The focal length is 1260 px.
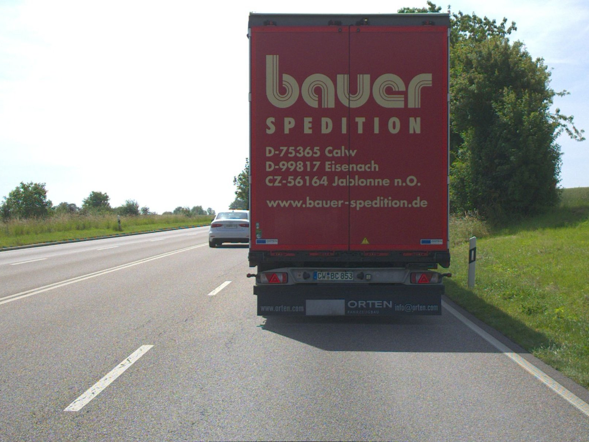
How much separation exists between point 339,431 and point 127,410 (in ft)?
5.63

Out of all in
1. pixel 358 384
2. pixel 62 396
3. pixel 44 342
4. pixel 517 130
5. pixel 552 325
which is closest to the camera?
pixel 62 396

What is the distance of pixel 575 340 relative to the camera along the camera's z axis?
14379 millimetres

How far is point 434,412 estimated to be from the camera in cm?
932

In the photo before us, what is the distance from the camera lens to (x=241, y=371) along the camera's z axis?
11575 millimetres

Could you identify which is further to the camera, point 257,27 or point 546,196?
point 546,196

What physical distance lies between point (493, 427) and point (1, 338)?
23.9 ft

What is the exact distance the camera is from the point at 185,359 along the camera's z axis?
12436mm

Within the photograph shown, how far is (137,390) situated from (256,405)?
1.28m

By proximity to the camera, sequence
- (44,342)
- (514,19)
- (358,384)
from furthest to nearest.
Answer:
(514,19) > (44,342) > (358,384)

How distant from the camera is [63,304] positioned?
18979 millimetres

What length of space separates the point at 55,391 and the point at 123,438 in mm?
2287

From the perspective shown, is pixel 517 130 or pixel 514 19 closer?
pixel 517 130

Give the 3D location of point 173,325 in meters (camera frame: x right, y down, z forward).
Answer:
(-1.52, 1.30, 15.84)

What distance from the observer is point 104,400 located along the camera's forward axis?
388 inches

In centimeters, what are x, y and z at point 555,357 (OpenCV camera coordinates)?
(263, 136, 1273)

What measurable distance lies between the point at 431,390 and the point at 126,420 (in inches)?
112

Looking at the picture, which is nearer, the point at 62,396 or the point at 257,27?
the point at 62,396

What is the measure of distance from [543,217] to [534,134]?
9.22 feet

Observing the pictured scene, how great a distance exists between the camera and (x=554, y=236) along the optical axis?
37.1m

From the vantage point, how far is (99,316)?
1723cm

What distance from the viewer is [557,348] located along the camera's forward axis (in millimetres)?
13151

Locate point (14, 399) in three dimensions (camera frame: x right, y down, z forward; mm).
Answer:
(-2183, 1385, 9839)
